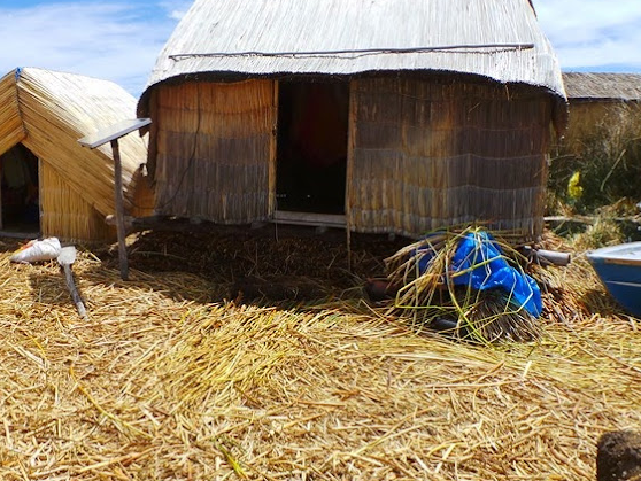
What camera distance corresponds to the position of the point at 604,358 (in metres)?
5.85

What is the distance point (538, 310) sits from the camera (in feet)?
21.1

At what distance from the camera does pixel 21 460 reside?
372 cm

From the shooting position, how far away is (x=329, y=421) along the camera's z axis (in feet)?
14.0

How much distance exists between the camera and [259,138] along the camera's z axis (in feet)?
24.1

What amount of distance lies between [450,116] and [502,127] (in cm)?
57

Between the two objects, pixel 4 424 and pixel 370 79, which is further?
pixel 370 79

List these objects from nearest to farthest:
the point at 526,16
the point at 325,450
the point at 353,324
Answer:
the point at 325,450 → the point at 353,324 → the point at 526,16

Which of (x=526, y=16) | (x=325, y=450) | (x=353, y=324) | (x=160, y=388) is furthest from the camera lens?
(x=526, y=16)

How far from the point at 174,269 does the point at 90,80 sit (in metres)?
4.57

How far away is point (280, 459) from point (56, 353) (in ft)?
8.03

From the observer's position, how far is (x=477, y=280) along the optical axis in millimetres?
6152

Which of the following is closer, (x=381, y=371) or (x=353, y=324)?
(x=381, y=371)

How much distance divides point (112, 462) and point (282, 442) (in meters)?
1.01

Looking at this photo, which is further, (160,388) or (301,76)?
(301,76)

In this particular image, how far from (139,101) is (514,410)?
5.45 meters

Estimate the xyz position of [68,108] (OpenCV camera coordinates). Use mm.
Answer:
(-3553, -1859, 8732)

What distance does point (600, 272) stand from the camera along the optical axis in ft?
23.7

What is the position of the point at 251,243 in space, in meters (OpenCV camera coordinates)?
(-0.88, 0.04, 8.09)

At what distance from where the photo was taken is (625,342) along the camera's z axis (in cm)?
640

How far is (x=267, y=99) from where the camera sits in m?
7.26

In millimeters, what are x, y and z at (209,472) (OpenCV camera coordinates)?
(-631, 1308, 3684)

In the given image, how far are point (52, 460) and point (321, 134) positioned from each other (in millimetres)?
7655
